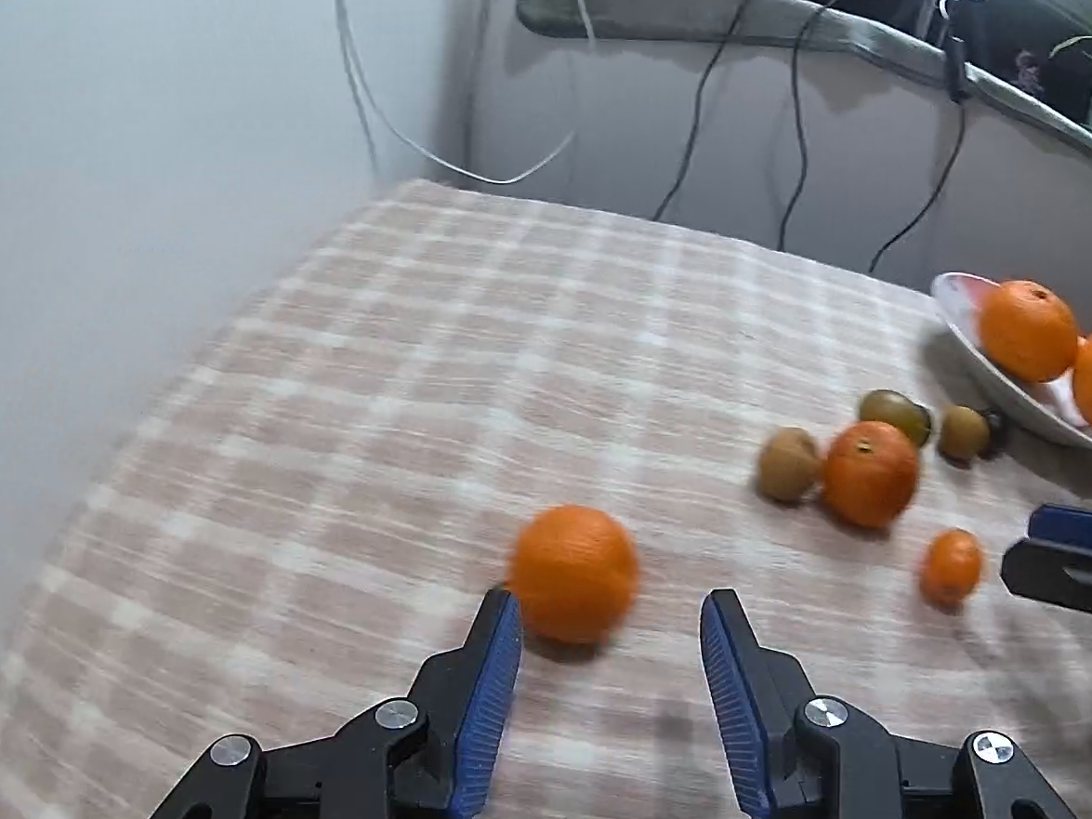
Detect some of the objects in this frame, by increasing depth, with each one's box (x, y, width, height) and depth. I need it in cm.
orange fruit: [506, 505, 132, 140]; 14.1 cm
orange fruit: [919, 529, 64, 79]; 17.2 cm
orange fruit: [822, 421, 98, 107]; 18.6 cm
brown round fruit: [757, 427, 65, 76]; 19.8 cm
green round fruit: [859, 390, 74, 58]; 21.3 cm
brown round fruit: [938, 406, 53, 57]; 23.3 cm
orange fruit: [978, 281, 102, 102]; 26.9 cm

